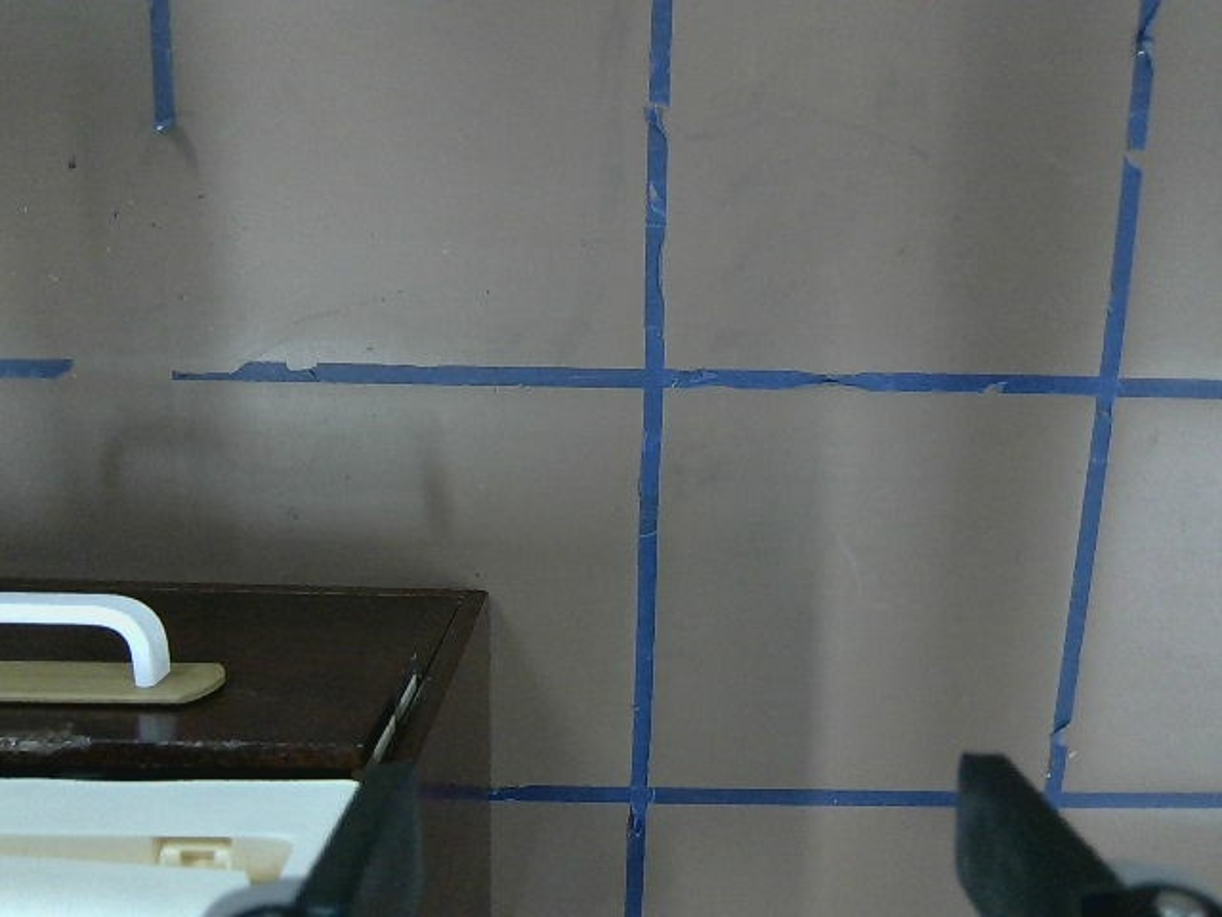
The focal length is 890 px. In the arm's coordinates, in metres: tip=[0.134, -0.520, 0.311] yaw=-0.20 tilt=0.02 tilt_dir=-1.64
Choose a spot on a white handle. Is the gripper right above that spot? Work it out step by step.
White handle: pixel (125, 616)
Where the gripper would land: (637, 488)
Gap right in the picture ~ -0.210 m
Gap up in the picture ~ -0.027 m
Picture right, in the arm's axes = (cos(yaw), sin(yaw)) = (cos(-0.20), sin(-0.20)) = (0.980, -0.199)
Picture up, in the arm's axes = (-sin(yaw), cos(yaw)) = (0.199, 0.980)
Move = gap right * picture right + gap up * picture up = -0.210 * (0.980, -0.199) + (-0.027) * (0.199, 0.980) = (-0.211, 0.015) m
Goal = tip + move = (0.134, -0.520) + (-0.211, 0.015) = (-0.077, -0.505) m
Length of the move = sqrt((-0.211)**2 + 0.015**2) = 0.212 m
Lined up (within 0.02 m)? 0.212 >= 0.02, so no
